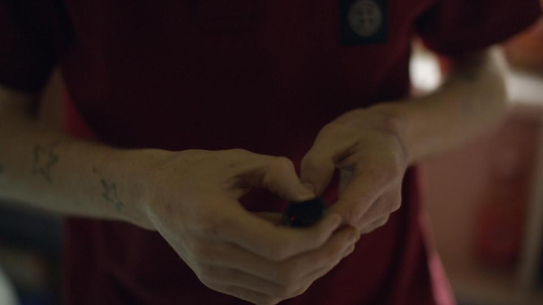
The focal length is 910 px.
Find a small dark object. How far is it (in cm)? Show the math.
Location: (304, 212)
Edges: (282, 219), (325, 205)
Size in the image = sqrt((325 - 282)^2 + (219 - 205)^2) = 45 px
Actual size: about 2.7 cm
Depth = focal length * actual size / size in the image = 910 * 2.7 / 45 = 54.6 cm
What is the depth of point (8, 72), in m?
0.667
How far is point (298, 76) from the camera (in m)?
0.645
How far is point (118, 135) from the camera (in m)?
0.674
